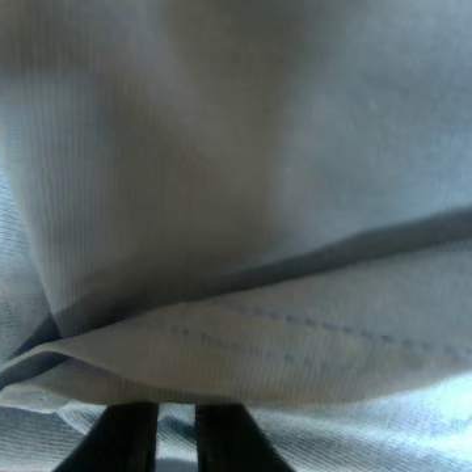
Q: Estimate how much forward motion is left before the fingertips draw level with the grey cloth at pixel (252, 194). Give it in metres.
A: 0.012 m from the fingertips.
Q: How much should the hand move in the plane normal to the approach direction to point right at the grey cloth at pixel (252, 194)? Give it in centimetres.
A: Move the gripper 1.6 cm right and 4.1 cm up.
